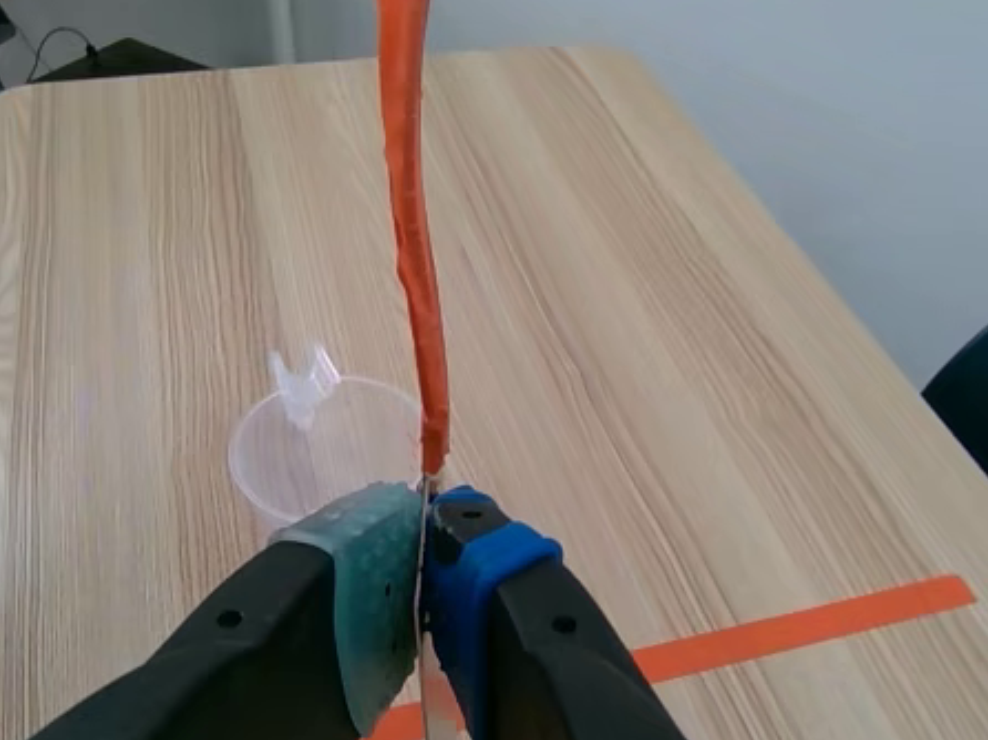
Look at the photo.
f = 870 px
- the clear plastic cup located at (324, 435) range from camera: 0.431 meters
